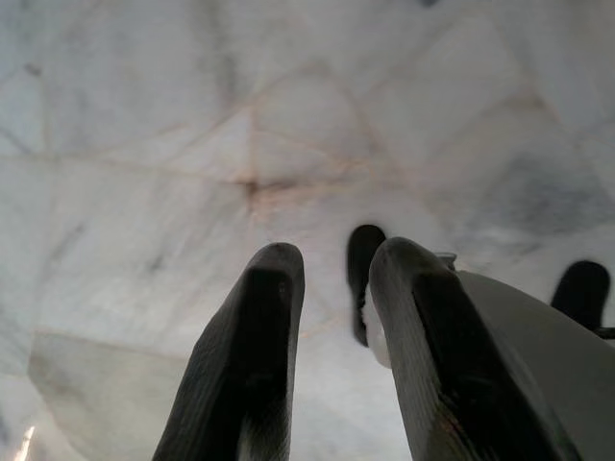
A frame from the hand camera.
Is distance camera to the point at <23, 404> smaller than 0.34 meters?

no

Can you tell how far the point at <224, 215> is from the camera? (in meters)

0.68 meters

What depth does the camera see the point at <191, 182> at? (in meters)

0.68 meters

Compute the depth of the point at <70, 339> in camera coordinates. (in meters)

0.71 meters

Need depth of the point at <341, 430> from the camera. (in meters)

0.66 meters

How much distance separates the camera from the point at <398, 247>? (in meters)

0.09 meters

